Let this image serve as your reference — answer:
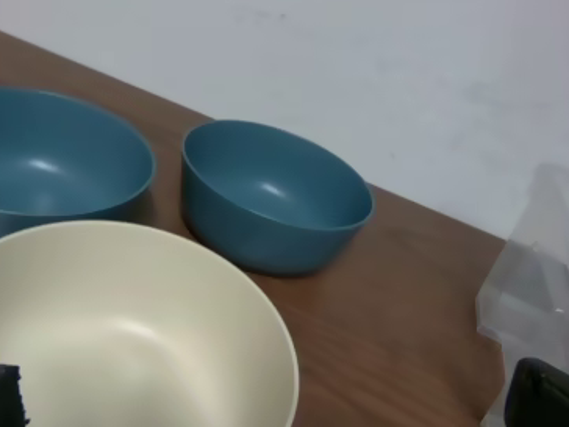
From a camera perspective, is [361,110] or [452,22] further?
[361,110]

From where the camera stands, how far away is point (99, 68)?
2.118 feet

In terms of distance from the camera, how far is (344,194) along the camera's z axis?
46.6 centimetres

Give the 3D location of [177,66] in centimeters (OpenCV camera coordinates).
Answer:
(-13.4, -18.3, 62.3)

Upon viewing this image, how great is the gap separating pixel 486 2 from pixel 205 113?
33.9cm

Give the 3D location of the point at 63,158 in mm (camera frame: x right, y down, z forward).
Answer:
(-183, -45, 409)

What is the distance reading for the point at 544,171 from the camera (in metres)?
0.43

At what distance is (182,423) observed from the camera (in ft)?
0.87

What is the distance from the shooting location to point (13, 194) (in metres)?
0.38

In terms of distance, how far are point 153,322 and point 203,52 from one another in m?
0.40

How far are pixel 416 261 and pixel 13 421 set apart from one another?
46.0 cm

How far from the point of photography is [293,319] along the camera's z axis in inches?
14.88

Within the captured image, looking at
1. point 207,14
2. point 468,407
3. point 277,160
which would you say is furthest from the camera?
point 207,14

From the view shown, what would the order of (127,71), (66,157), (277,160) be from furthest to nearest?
(127,71), (277,160), (66,157)

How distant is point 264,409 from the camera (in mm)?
248

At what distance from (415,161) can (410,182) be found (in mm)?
27

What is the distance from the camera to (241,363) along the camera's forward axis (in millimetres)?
277

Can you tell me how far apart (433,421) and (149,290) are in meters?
0.21

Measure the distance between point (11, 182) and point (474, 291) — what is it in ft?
1.40

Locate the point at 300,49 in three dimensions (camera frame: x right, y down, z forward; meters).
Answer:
(0.018, -0.188, 0.583)

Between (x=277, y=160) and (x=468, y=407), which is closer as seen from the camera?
(x=468, y=407)

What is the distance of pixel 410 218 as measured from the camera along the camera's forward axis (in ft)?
1.94
